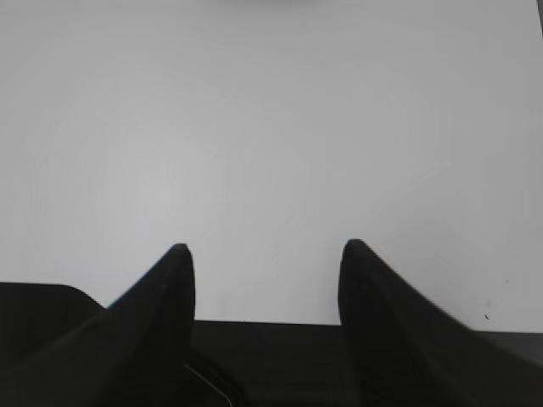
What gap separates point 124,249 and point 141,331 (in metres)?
0.293

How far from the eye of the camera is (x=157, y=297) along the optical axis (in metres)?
0.088

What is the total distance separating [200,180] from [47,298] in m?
0.155

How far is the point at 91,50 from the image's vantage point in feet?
1.319

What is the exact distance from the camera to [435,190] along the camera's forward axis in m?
0.367

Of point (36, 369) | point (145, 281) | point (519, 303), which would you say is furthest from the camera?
point (519, 303)

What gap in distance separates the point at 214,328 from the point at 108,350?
28.2 cm

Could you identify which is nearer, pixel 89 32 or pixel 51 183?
pixel 51 183

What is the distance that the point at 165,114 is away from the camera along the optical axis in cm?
38.5

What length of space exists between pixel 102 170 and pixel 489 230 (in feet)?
1.115

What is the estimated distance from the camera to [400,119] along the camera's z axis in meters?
0.385

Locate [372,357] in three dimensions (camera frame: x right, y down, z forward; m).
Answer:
(0.022, 0.038, 0.093)

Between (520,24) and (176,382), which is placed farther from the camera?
(520,24)

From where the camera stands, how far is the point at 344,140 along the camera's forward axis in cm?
37.9

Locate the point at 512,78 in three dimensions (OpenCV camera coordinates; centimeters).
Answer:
(22.7, -10.4, 39.8)

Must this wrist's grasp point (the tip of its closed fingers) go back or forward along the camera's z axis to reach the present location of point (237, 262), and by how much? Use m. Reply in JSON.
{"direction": "forward", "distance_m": 0.226}

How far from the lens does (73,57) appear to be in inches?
15.74

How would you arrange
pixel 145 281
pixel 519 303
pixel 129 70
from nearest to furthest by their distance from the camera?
1. pixel 145 281
2. pixel 519 303
3. pixel 129 70

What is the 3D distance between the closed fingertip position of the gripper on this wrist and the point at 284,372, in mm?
236

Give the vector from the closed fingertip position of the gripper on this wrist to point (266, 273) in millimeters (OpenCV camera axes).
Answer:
(-4, 45, 224)

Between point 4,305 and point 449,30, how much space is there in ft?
1.543

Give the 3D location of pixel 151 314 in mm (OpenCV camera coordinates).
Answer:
(-24, 25, 83)

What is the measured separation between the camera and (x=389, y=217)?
0.360 meters

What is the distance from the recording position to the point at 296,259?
0.349 m

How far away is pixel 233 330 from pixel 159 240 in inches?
3.80

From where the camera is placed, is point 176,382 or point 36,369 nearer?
point 36,369

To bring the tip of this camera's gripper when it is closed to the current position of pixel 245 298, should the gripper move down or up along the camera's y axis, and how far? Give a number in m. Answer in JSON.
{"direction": "down", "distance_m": 0.065}
